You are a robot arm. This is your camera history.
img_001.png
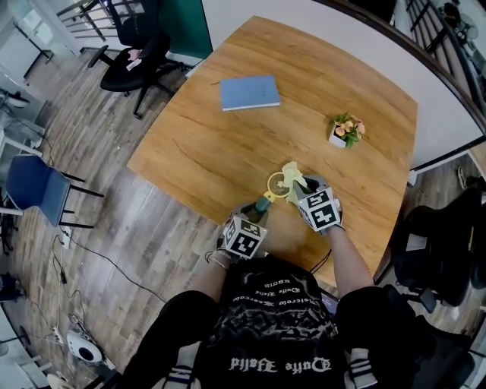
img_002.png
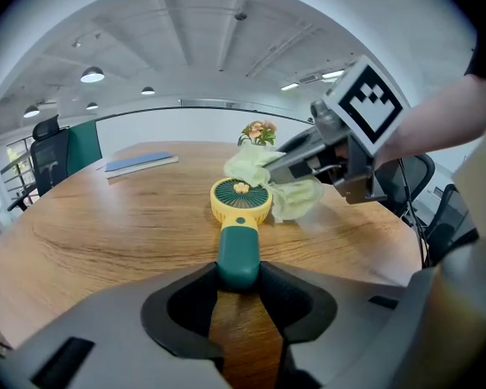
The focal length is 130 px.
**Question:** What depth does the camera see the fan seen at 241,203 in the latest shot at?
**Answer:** about 4.9 inches

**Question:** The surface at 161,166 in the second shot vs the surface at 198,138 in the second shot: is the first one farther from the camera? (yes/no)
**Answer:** no

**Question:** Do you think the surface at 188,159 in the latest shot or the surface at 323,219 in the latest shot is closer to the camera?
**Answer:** the surface at 323,219 in the latest shot

